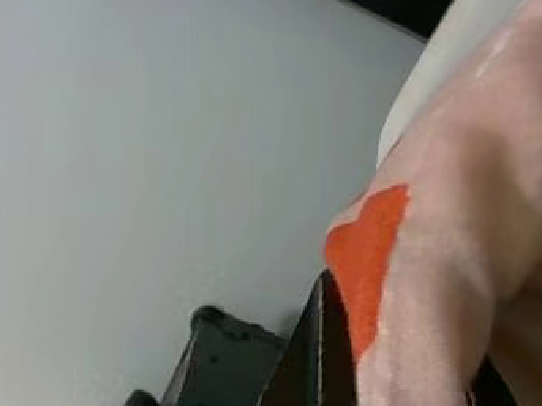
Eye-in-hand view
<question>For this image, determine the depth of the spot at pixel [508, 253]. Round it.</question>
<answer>roughly 7 centimeters</answer>
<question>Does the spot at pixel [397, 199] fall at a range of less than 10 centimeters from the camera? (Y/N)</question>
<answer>Y</answer>
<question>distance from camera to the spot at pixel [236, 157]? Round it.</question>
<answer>roughly 76 centimeters</answer>
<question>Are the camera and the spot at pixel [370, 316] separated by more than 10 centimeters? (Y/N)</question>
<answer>N</answer>
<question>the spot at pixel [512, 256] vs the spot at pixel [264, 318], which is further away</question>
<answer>the spot at pixel [264, 318]</answer>
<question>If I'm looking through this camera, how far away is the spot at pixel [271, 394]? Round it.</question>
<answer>roughly 7 centimeters</answer>
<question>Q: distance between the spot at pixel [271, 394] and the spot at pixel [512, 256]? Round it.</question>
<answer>roughly 3 centimeters</answer>
